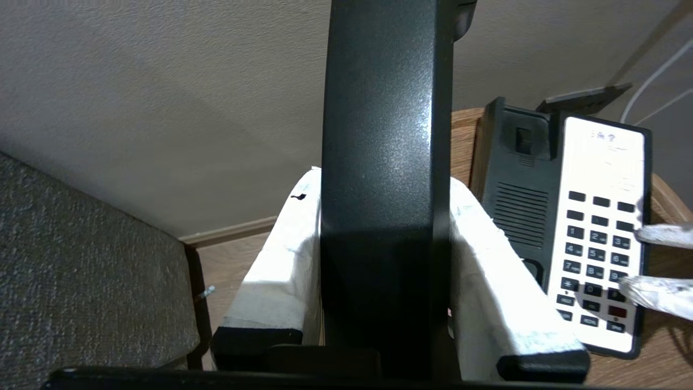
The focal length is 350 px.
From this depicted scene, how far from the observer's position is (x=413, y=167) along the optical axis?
3.34 inches

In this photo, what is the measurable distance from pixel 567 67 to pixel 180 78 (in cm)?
53.4

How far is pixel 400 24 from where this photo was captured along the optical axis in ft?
0.283

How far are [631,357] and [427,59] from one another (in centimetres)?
34.0

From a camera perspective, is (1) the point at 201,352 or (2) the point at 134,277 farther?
(1) the point at 201,352

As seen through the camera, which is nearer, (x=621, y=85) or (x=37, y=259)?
(x=37, y=259)

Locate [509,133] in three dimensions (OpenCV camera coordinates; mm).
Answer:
(155, -67, 335)

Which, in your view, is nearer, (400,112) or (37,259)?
(400,112)

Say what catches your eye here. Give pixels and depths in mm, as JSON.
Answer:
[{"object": "handset", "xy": [386, 136], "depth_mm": 87}]

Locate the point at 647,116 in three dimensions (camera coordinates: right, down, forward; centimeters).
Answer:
(70.9, -20.6, 82.1)

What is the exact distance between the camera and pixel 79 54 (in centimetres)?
30.6

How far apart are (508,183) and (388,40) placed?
26.2 centimetres

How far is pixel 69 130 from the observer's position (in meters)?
0.394

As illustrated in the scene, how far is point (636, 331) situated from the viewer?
0.291m

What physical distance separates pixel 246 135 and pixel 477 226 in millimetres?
456

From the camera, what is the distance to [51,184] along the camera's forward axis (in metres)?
0.433

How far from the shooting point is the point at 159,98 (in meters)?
0.383

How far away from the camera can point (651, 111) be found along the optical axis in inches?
31.14
